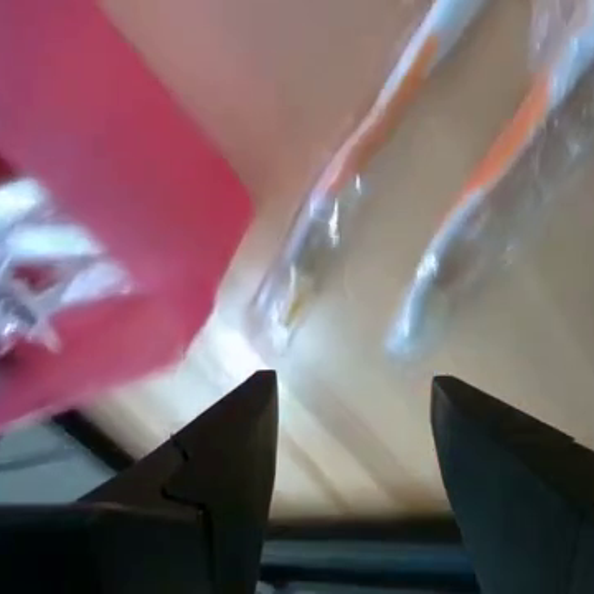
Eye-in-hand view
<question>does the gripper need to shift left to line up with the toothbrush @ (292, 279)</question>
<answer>Yes.</answer>
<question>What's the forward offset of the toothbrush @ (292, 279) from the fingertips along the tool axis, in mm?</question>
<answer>106 mm.</answer>
